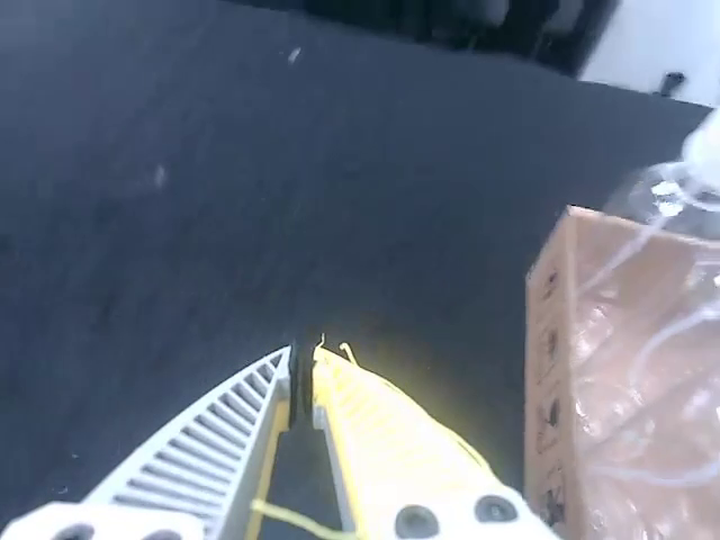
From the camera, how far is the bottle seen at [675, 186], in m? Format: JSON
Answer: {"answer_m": 0.169}
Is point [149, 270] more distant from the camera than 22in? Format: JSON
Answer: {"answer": false}
